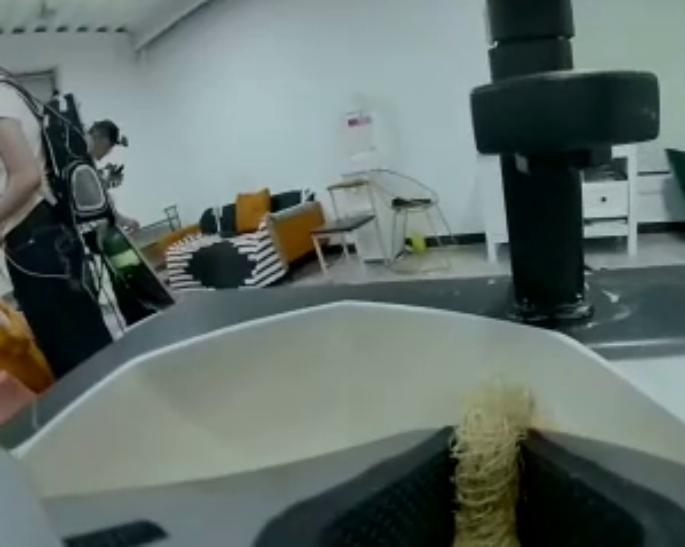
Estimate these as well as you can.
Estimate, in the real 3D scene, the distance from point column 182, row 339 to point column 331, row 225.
8.6 feet

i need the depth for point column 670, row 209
5.5 feet

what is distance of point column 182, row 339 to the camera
1.1 feet

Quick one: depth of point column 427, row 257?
8.9 feet

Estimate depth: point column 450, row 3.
7.1 feet

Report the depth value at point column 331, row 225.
9.6 feet

